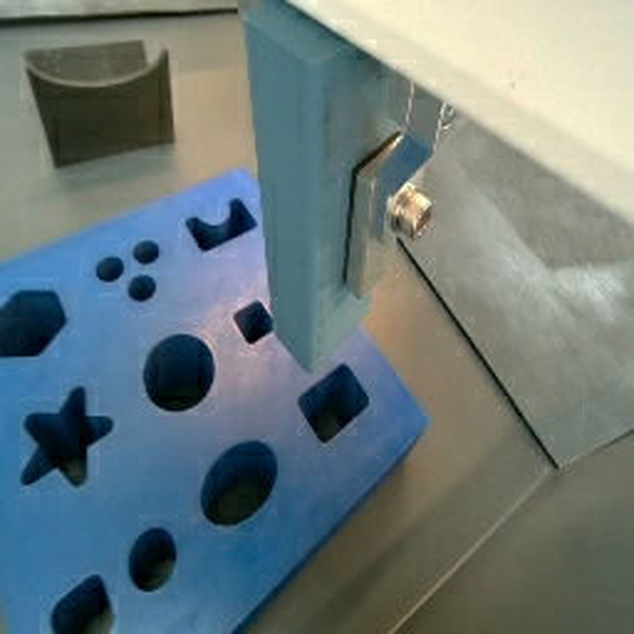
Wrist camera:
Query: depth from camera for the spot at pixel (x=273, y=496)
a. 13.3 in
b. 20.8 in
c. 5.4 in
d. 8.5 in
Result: d
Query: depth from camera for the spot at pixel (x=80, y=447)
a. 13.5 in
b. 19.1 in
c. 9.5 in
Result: c
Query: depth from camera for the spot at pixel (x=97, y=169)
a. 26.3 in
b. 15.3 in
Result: b
